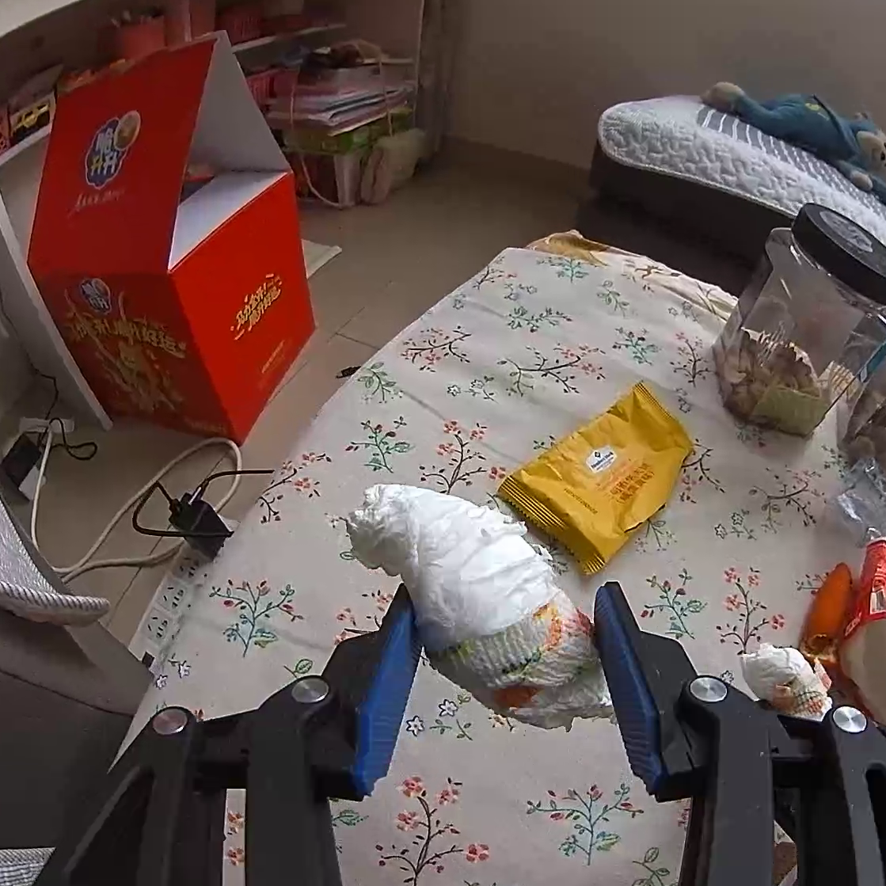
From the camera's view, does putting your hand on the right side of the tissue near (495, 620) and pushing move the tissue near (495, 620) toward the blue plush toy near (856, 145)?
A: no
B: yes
A
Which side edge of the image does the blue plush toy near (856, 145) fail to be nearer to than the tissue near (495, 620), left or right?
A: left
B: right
A
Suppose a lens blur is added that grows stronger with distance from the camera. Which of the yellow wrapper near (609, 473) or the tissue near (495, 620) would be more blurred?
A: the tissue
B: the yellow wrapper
B
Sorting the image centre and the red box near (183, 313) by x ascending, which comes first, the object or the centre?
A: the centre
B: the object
B
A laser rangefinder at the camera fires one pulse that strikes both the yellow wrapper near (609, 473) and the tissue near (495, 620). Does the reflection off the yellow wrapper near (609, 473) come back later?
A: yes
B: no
A
